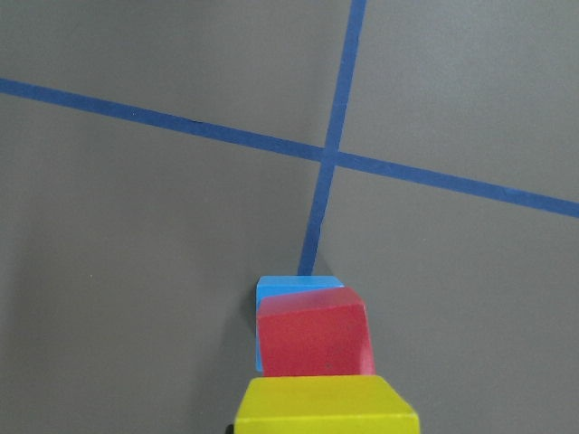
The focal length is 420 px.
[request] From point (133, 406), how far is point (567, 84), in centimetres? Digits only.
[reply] 36.9
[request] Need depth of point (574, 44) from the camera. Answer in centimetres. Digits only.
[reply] 28.8
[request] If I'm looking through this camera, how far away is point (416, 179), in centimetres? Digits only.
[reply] 28.6
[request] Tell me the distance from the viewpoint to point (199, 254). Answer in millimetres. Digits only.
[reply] 285
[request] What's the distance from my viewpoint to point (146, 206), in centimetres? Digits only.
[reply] 28.5
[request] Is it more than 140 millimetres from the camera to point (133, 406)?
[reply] Yes.
